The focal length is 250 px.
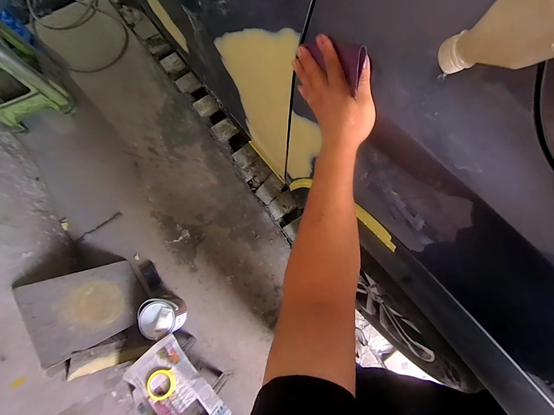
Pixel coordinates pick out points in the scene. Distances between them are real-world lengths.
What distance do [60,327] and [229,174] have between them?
1003 mm

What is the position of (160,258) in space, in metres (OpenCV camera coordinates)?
(-0.629, 0.275, 1.347)

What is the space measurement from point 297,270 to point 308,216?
72mm

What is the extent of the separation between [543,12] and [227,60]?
1.890 ft

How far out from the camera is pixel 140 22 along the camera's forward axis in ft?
5.931

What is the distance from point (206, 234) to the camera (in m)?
1.372

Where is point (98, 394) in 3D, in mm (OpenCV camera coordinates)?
(-687, 718, 958)

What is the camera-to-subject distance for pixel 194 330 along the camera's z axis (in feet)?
4.128

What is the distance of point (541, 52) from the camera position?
186mm

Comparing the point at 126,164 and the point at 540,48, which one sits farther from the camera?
the point at 126,164

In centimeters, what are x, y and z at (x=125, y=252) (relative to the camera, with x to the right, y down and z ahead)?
(-87.6, 25.8, 144.2)

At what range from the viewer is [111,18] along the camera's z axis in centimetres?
194.4

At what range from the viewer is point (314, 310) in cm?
27.6

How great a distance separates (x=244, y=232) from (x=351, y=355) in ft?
3.734

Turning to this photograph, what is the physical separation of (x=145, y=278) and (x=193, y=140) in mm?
915

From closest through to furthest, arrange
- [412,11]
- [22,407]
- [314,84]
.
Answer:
[412,11] < [314,84] < [22,407]

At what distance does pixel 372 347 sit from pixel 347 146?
51.21 inches

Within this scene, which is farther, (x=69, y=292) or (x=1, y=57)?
(x=1, y=57)

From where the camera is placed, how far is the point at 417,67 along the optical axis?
28.9 cm

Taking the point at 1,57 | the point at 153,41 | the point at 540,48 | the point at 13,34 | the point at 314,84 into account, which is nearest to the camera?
the point at 540,48

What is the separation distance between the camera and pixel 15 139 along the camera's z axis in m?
1.491

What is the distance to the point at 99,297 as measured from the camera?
112.0 centimetres

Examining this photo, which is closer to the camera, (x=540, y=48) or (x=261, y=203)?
(x=540, y=48)
